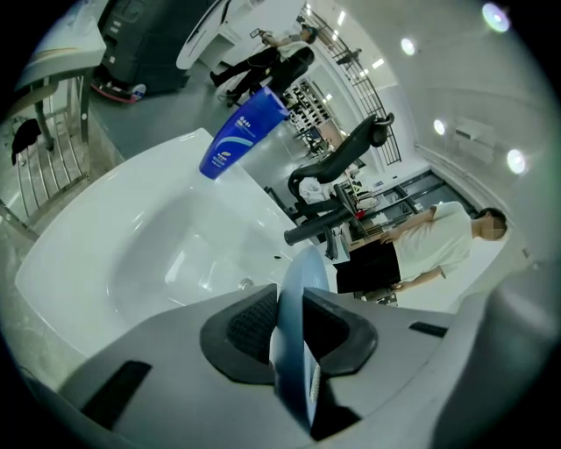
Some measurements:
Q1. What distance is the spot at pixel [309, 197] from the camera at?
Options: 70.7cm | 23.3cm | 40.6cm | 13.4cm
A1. 70.7cm

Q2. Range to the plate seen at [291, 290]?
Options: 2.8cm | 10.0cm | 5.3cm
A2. 10.0cm

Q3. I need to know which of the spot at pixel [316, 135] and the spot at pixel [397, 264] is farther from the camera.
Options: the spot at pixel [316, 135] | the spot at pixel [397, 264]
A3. the spot at pixel [316, 135]

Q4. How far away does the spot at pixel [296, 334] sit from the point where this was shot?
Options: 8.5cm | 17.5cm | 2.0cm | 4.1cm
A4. 8.5cm

